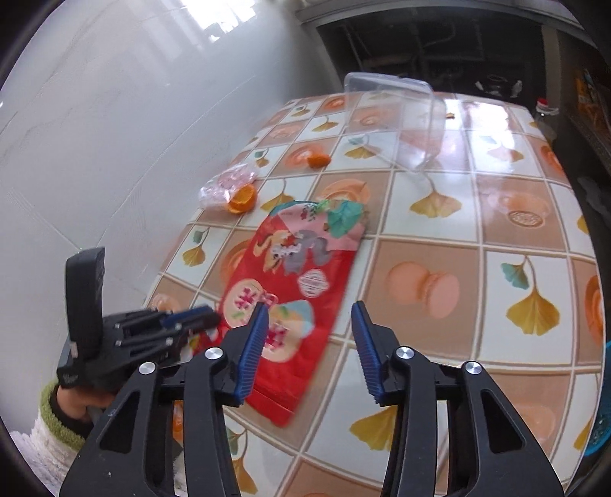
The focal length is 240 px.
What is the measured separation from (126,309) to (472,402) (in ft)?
1.488

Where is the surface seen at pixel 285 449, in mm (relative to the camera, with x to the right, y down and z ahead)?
(-21, 151, 131)

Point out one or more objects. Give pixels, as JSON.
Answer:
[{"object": "white wall", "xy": [115, 134]}, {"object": "blue basket", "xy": [602, 428]}]

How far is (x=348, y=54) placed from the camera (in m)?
0.963

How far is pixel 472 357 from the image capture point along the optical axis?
0.399 feet

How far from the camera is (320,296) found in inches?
7.84

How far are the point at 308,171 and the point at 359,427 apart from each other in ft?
1.002

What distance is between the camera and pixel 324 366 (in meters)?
0.164

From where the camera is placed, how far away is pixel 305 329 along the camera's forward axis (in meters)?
0.189

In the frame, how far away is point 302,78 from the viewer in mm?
708

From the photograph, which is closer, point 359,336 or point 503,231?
point 359,336

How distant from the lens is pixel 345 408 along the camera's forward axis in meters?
0.139

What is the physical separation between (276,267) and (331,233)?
0.064 metres

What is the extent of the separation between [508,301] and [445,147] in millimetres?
203

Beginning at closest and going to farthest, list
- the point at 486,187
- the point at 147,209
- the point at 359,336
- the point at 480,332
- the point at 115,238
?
1. the point at 359,336
2. the point at 480,332
3. the point at 486,187
4. the point at 115,238
5. the point at 147,209

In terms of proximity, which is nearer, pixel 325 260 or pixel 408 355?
pixel 408 355

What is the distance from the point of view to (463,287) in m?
0.152

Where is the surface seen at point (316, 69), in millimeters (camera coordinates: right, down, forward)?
(16, -784, 792)
